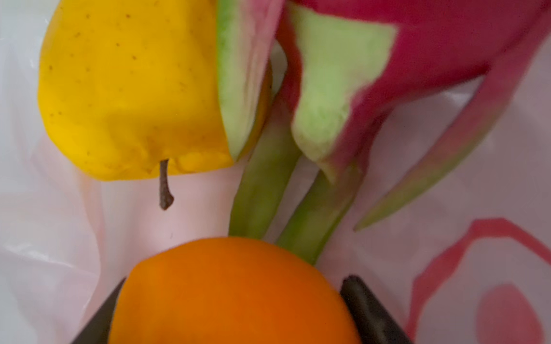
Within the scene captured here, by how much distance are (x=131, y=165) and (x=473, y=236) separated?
10.2 cm

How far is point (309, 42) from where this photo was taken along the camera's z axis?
0.065 metres

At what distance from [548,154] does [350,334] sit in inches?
2.85

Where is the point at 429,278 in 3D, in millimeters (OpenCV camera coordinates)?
(45, 29, 111)

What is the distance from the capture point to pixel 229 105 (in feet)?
0.248

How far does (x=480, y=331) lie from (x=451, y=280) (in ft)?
0.043

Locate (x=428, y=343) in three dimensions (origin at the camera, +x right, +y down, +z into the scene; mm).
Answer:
(44, 45, 111)

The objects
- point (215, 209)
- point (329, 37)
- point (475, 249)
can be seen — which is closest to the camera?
point (329, 37)

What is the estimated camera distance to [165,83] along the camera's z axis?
7.7cm

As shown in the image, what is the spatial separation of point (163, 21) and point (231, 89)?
2.5 cm

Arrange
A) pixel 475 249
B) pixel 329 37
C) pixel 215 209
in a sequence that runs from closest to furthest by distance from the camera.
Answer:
pixel 329 37, pixel 475 249, pixel 215 209

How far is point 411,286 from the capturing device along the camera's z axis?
0.370ft

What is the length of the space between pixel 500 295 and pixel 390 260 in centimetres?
2.8

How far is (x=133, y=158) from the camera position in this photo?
0.297 ft

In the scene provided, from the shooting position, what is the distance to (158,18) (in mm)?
74

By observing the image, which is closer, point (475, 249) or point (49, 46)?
point (49, 46)

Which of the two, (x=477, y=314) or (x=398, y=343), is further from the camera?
(x=477, y=314)

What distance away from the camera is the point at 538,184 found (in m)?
0.101

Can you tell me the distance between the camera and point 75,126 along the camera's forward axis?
3.20 inches

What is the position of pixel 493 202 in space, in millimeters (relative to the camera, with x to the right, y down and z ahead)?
(62, 7, 105)

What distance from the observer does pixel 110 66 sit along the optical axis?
7.7 centimetres

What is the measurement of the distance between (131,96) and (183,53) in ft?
0.056

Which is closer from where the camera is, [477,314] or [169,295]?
[169,295]
